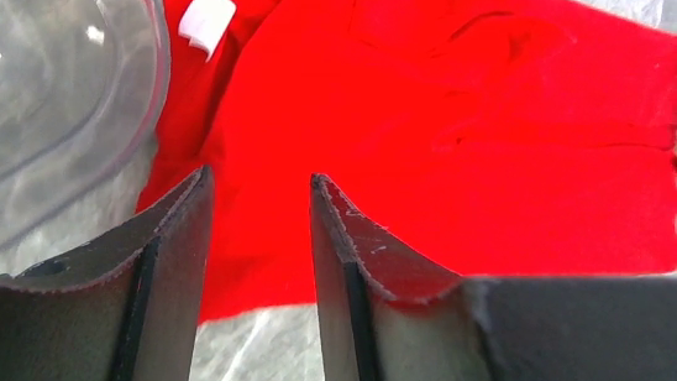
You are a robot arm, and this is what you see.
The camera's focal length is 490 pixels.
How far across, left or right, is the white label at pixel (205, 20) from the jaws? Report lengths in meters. Left 0.03 m
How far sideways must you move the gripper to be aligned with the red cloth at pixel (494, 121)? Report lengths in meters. Right 0.16 m
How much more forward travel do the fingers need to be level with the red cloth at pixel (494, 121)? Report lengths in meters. 0.14 m
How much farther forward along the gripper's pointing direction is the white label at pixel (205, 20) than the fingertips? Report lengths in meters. 0.09 m
